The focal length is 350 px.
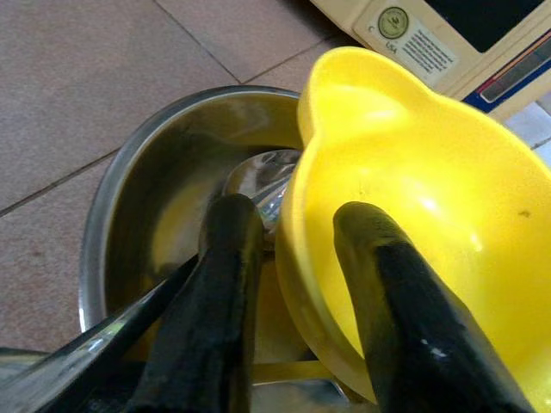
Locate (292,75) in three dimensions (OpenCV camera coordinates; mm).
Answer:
(9, -83, 217)

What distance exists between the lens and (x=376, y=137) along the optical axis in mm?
152

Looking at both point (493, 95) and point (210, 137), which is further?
point (493, 95)

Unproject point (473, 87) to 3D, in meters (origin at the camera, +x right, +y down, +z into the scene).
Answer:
(0.125, -0.076, 0.218)

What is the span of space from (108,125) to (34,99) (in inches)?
1.06

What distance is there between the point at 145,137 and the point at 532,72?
0.220 m

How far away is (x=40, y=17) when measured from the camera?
15.0 cm

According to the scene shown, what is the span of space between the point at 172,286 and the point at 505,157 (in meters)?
0.141

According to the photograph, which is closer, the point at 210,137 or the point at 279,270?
the point at 279,270

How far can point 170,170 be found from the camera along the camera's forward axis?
0.140m

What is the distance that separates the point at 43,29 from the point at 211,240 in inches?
5.44

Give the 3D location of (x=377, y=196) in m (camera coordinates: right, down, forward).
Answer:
(0.046, -0.005, 0.158)

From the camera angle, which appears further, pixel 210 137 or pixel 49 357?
pixel 210 137

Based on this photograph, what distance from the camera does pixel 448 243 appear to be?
0.159 meters

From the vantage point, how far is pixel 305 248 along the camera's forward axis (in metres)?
0.085

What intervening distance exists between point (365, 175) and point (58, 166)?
0.124 m

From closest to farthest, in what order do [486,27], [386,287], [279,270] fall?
[386,287] → [279,270] → [486,27]

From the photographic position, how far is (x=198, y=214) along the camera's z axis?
14.8 cm

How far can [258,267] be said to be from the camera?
79 mm

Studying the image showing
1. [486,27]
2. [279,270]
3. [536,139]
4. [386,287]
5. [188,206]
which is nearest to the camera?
[386,287]

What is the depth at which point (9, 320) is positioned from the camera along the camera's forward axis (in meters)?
0.098

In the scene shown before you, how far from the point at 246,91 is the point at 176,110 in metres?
0.037

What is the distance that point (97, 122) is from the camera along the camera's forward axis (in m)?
0.140
